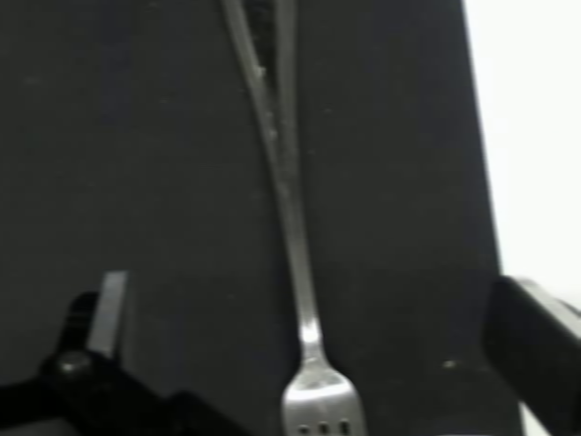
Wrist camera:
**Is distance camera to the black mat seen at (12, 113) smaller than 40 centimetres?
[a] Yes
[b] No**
[a]

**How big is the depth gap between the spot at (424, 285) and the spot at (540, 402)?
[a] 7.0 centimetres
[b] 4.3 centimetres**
[a]

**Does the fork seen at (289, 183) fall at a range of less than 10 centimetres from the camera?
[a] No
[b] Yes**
[a]

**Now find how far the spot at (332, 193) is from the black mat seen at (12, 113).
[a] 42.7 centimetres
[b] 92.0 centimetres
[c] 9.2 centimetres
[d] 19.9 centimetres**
[c]

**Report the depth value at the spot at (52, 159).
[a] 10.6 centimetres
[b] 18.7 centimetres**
[b]

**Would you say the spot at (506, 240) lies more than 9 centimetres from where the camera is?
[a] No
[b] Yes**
[b]

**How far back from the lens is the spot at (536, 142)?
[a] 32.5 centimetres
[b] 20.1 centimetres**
[b]

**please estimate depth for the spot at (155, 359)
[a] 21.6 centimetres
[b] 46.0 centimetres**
[a]

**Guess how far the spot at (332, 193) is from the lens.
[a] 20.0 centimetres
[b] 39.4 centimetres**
[a]

